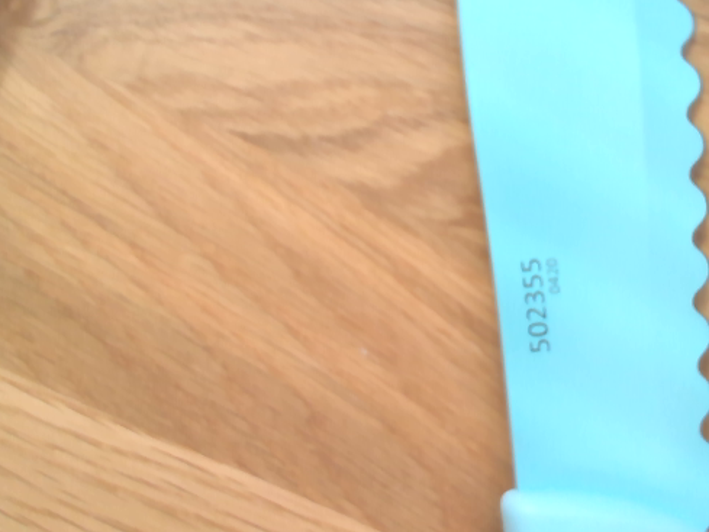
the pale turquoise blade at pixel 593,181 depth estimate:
14 cm
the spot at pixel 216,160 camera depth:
14 cm
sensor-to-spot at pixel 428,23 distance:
14 cm
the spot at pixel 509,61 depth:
14 cm
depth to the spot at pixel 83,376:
14 cm
